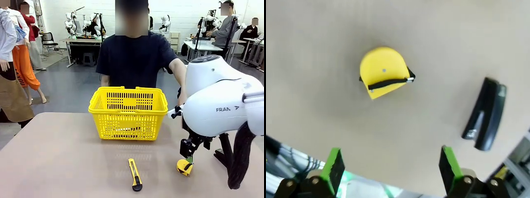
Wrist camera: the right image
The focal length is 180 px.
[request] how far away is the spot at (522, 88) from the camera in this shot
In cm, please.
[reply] 30.9 cm
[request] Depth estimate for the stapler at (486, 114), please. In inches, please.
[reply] 10.5 in
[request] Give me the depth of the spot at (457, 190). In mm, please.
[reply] 84 mm
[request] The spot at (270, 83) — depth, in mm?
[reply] 212 mm
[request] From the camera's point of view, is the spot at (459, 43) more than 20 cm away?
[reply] yes
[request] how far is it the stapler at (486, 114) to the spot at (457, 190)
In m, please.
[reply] 0.214 m
